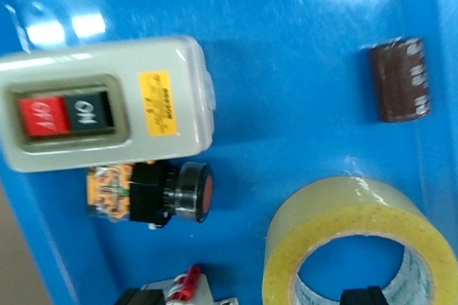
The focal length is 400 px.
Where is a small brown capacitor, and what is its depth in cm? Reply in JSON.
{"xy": [403, 79], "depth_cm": 21.2}
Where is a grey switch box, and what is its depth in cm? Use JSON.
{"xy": [101, 113], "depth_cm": 18.3}
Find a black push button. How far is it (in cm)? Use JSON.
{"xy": [168, 194], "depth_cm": 21.9}
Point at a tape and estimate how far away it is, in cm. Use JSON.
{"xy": [361, 272], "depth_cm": 27.3}
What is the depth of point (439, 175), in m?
0.245
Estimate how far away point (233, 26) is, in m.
0.227
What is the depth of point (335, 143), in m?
0.247
